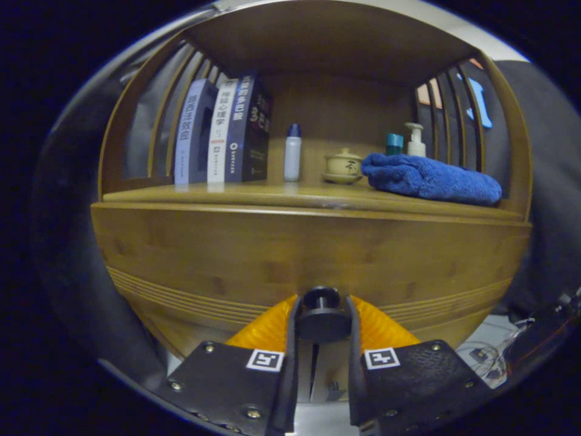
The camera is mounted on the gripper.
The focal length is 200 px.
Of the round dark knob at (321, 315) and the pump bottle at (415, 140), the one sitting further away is the pump bottle.
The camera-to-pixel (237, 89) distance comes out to 287 mm.
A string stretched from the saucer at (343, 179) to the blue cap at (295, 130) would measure 151 mm.
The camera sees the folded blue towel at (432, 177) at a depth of 161 mm.
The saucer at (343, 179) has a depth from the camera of 361 mm.
